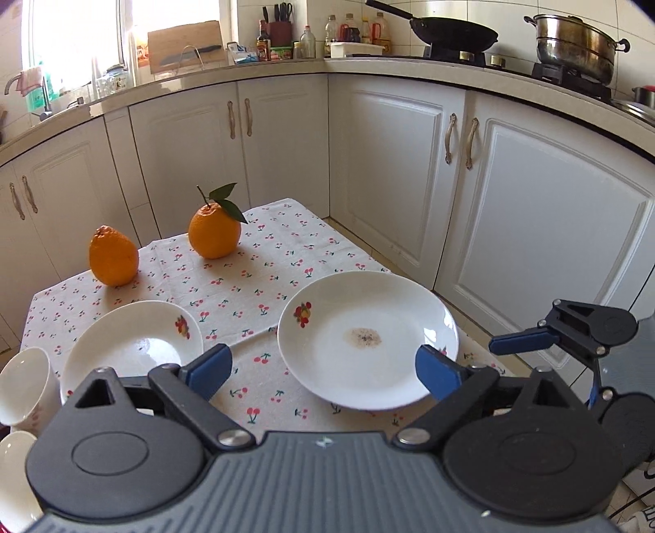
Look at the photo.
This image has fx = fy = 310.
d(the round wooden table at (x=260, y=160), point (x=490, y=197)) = Not visible
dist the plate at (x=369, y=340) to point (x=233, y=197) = 97.8 centimeters
